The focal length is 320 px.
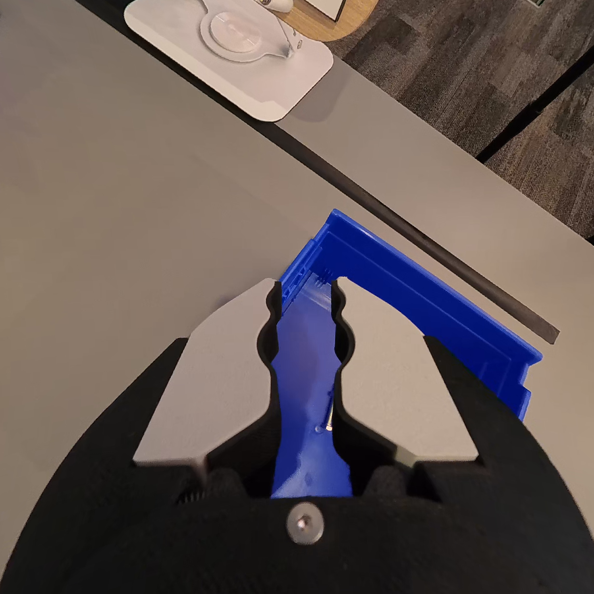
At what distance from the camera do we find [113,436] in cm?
6.9

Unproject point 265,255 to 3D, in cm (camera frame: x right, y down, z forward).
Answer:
(-3.4, -4.3, 34.6)

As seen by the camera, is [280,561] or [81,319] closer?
[280,561]

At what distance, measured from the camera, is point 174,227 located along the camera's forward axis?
33.7 cm

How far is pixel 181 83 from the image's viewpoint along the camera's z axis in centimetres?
38.6

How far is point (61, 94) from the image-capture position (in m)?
0.354

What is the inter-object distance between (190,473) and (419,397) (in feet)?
0.172

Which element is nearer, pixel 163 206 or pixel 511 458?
pixel 511 458

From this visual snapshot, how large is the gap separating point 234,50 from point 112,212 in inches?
9.96

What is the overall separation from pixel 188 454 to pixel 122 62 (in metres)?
0.469

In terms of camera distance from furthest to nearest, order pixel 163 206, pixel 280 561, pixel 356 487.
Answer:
pixel 163 206 → pixel 356 487 → pixel 280 561

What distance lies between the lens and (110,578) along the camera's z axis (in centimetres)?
4.5

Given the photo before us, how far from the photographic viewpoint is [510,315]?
382mm

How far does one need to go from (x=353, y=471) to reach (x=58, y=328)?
0.297 metres

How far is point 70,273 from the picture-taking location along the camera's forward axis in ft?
1.007

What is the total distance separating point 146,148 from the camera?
0.355 metres

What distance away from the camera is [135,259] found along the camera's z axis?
12.65 inches

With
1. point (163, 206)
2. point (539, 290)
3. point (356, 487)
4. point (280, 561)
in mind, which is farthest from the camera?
point (539, 290)

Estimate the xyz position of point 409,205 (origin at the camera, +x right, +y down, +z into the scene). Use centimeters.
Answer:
(14.2, -11.4, 39.9)

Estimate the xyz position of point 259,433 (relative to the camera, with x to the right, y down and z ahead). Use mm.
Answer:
(-8, 30, 70)

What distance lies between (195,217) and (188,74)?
0.624ft

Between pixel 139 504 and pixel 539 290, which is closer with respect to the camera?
pixel 139 504

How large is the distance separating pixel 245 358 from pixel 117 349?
0.845ft
